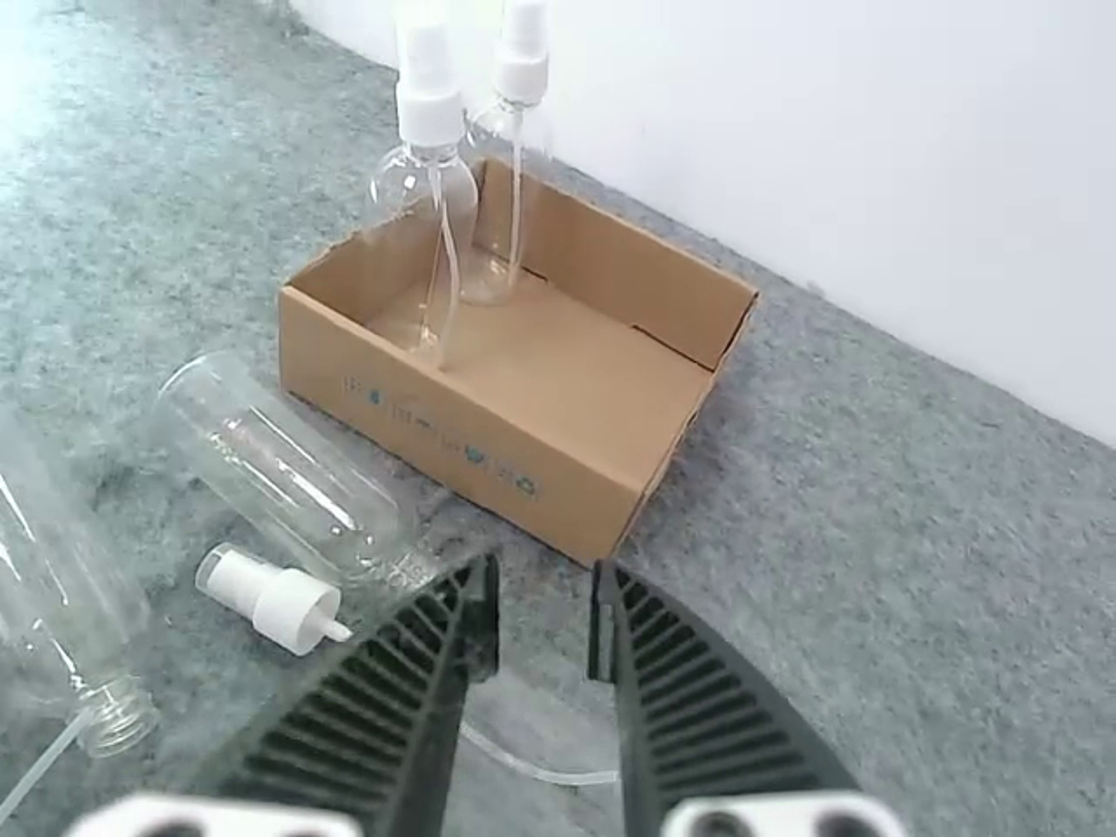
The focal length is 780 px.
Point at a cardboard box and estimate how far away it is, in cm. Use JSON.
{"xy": [555, 414], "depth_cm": 36.5}
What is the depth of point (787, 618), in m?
0.323
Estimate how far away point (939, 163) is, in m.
0.439
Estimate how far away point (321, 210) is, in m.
0.425
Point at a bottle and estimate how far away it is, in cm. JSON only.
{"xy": [424, 183], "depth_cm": 29.4}
